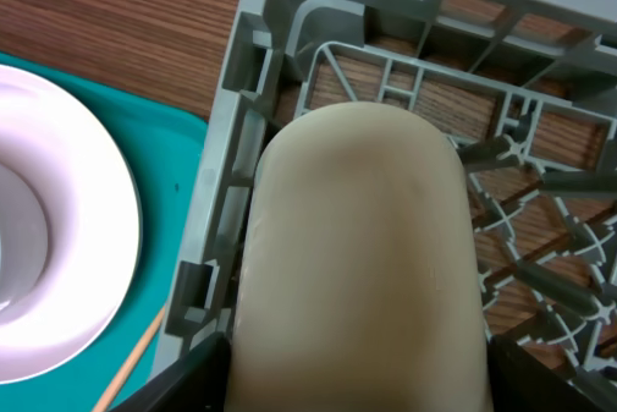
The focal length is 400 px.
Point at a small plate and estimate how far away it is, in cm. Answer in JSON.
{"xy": [36, 131], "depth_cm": 22.9}
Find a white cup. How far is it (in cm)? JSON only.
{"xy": [9, 229], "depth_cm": 20.1}
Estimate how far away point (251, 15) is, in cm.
14.5
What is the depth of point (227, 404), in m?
0.077
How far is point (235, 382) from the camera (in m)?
0.072
